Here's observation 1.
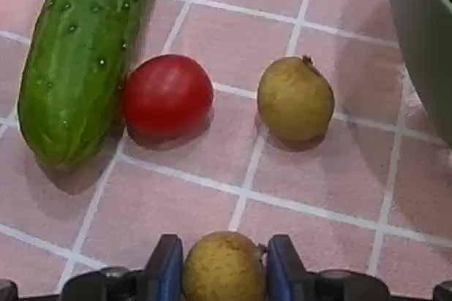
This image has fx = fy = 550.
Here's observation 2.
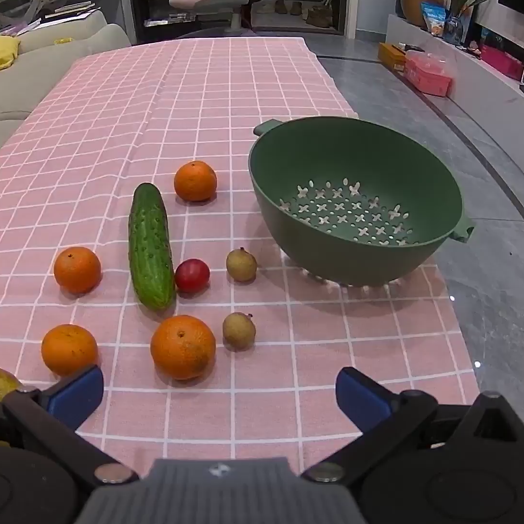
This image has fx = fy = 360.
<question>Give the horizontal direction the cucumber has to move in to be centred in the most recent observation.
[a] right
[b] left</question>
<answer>[a] right</answer>
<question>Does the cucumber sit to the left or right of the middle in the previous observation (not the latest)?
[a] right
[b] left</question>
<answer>[b] left</answer>
